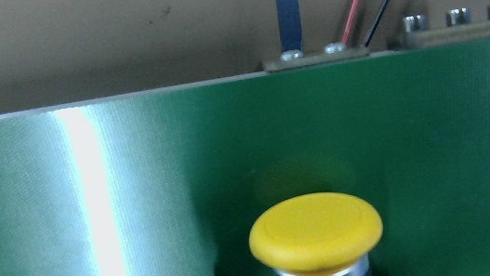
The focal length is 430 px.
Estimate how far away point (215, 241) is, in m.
0.153
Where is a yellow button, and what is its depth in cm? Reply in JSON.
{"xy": [311, 235], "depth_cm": 12.3}
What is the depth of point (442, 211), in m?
0.153
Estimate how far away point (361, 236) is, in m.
0.121
